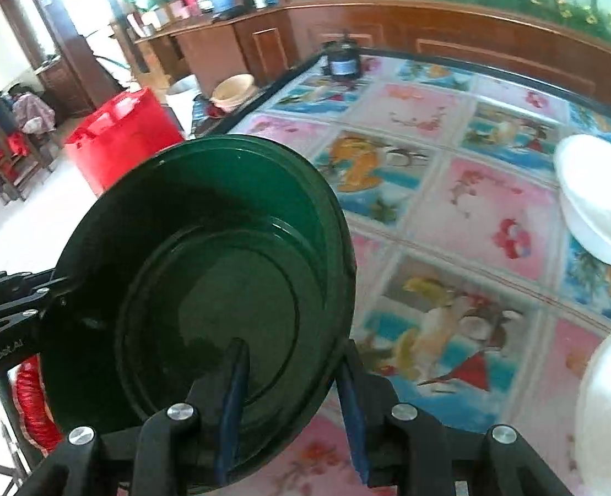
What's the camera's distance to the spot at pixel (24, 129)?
about 212.0 centimeters
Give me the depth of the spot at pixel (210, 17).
about 128.6 centimeters
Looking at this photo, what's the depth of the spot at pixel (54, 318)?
about 14.7 centimeters
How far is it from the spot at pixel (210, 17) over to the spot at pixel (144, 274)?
about 158.4 centimeters
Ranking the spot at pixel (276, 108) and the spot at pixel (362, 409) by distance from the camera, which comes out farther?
the spot at pixel (276, 108)
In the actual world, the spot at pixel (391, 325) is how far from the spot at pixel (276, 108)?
about 37.7 centimeters
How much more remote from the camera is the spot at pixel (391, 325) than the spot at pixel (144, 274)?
about 4.4 centimeters
